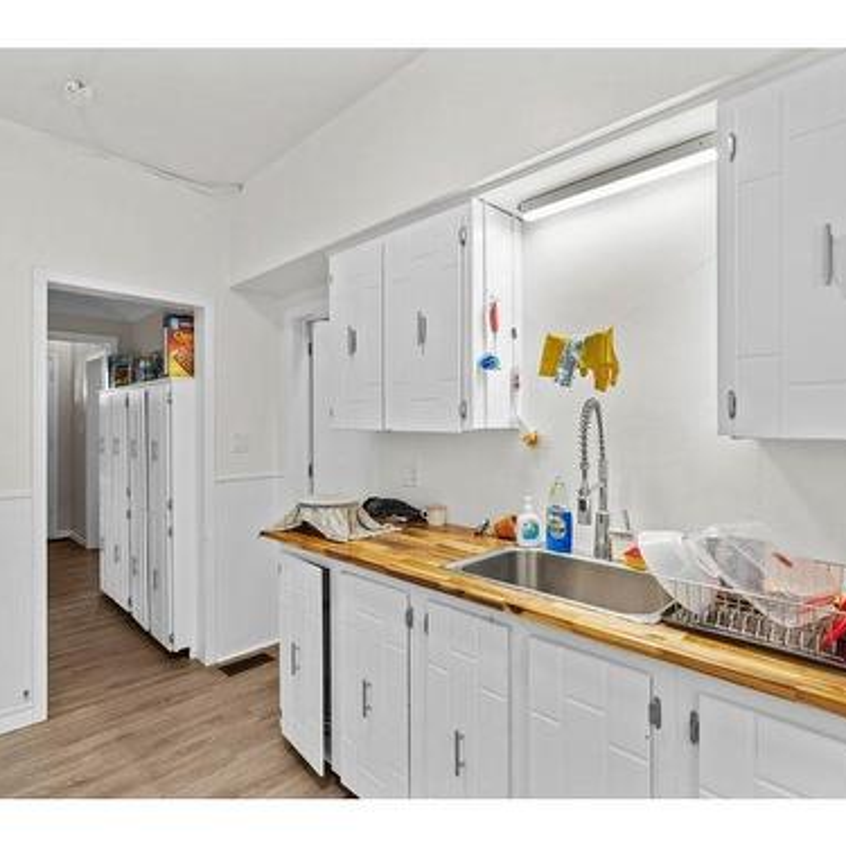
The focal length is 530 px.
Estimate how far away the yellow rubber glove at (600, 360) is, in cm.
184.8
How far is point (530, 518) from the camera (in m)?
1.845
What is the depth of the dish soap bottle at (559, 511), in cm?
176.9
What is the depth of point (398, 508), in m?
2.406
